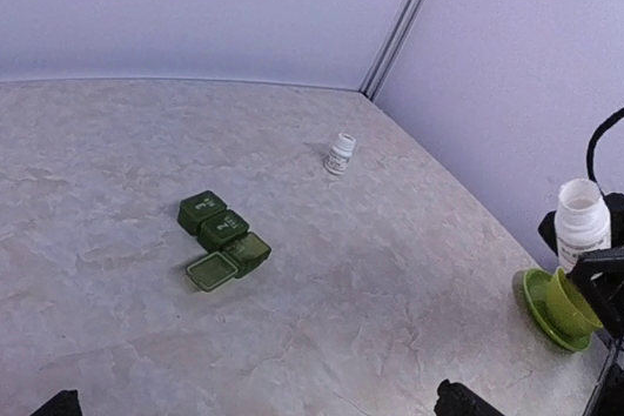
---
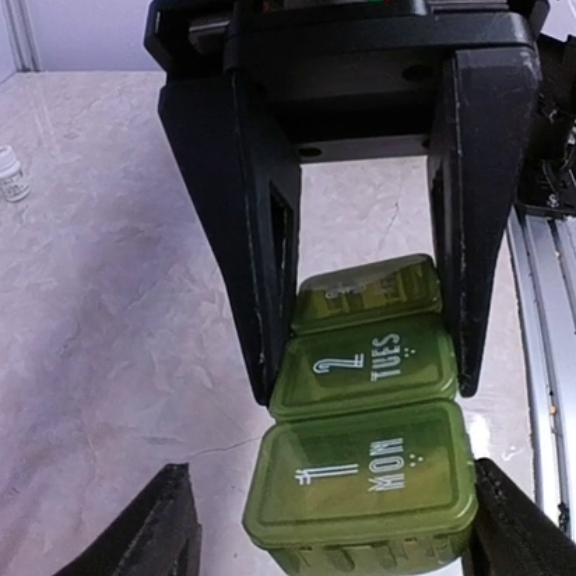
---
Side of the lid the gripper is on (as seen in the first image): right
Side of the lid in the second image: right.
